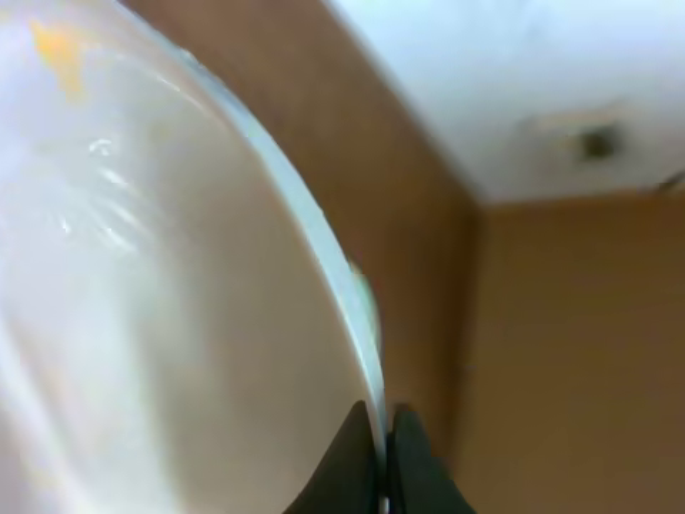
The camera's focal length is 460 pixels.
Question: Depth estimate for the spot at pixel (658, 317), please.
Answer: 636 millimeters

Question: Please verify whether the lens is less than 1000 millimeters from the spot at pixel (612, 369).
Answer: Yep

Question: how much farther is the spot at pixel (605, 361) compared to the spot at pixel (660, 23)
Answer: 220 millimeters

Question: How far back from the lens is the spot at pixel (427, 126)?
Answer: 688 millimeters

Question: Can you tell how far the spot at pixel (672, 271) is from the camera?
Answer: 646 millimeters

